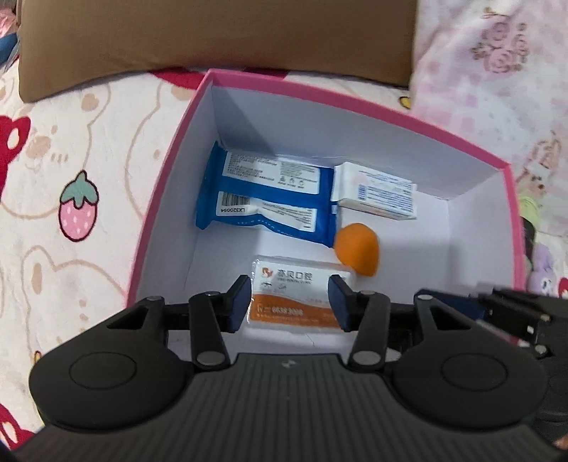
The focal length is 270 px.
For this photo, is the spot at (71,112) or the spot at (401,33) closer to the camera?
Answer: In this photo, of the spot at (71,112) and the spot at (401,33), the one closer to the camera is the spot at (401,33).
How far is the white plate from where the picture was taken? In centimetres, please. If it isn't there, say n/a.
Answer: n/a
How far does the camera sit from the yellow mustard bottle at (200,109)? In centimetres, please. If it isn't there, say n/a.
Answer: n/a
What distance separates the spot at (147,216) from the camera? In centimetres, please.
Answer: The photo places the spot at (147,216) at a depth of 13.4 cm.
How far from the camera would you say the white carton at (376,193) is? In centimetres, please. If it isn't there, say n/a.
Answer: In camera coordinates, the white carton at (376,193) has a depth of 24.9 cm.
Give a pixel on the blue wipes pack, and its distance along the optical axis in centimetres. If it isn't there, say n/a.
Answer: (266,198), 23.4 cm
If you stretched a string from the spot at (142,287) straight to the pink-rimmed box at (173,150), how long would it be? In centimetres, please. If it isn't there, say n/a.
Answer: Between the spot at (142,287) and the pink-rimmed box at (173,150), the distance is 8.4 cm.
